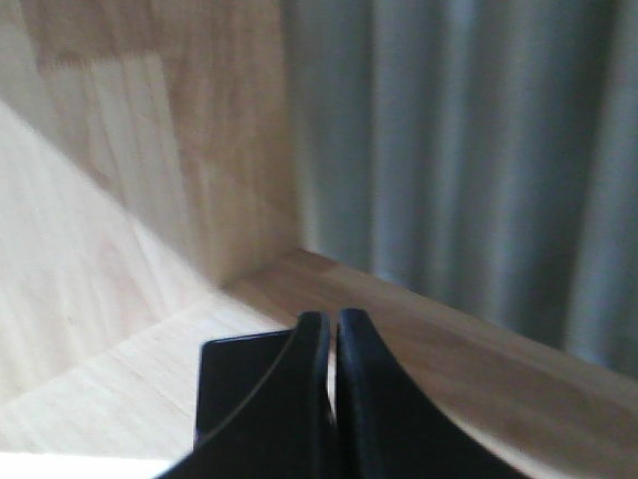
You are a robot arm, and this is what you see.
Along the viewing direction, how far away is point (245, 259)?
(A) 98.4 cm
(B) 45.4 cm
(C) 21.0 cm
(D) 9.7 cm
B
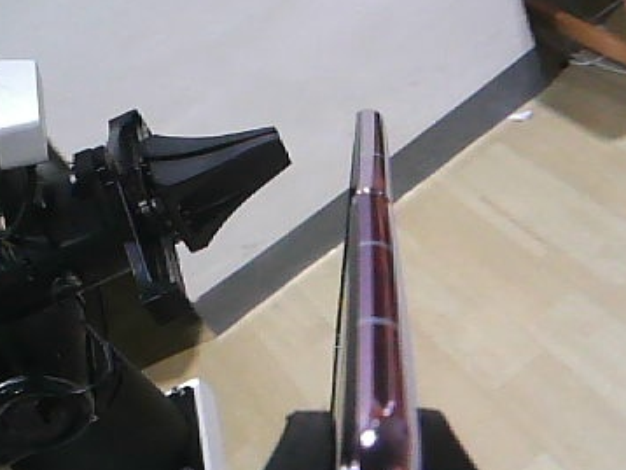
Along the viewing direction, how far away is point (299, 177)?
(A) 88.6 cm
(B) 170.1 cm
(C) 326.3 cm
B
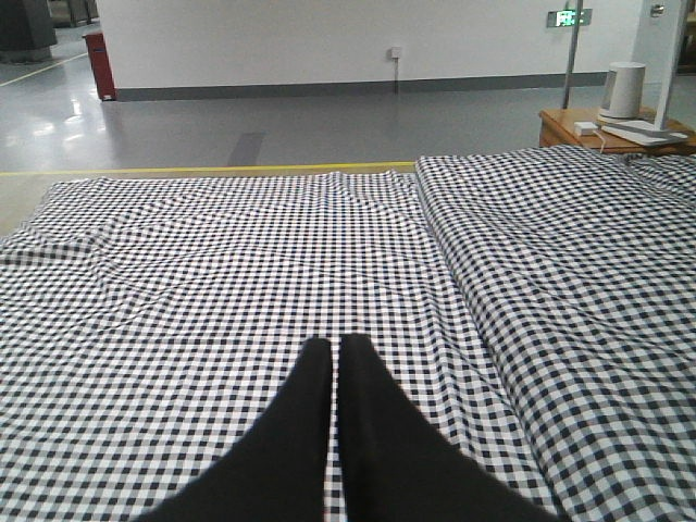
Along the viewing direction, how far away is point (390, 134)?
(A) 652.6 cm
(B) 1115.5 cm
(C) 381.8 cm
C
